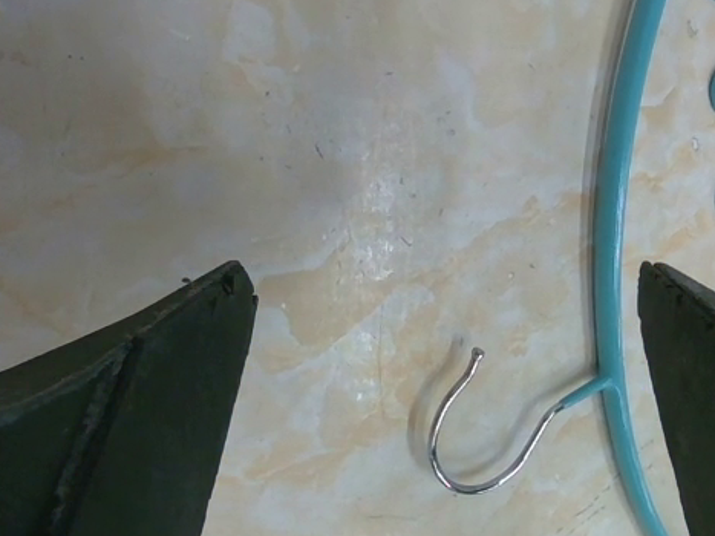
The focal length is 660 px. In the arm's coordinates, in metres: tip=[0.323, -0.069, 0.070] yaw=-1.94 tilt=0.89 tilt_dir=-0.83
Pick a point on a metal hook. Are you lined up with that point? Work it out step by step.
Metal hook: at (467, 489)
Where the gripper would land, going straight down: (350, 240)
Offset right in the picture ≈ 0.045 m
Offset up in the picture ≈ -0.095 m
Picture right, in the arm's axes = (cos(yaw), sin(yaw)) = (cos(-1.94), sin(-1.94)) = (-0.361, -0.933)
Picture up, in the arm's axes = (-sin(yaw), cos(yaw)) = (0.933, -0.361)
Move = offset right × picture right + offset up × picture up = 0.045 × (-0.361, -0.933) + (-0.095) × (0.933, -0.361) = (-0.105, -0.008) m
New position = tip + move = (0.323, -0.069) + (-0.105, -0.008) = (0.218, -0.077) m
Distance to move = √((-0.105)² + (-0.008)²) = 0.105 m
Lined up (within 0.02 m)? 0.105 ≥ 0.02, so no
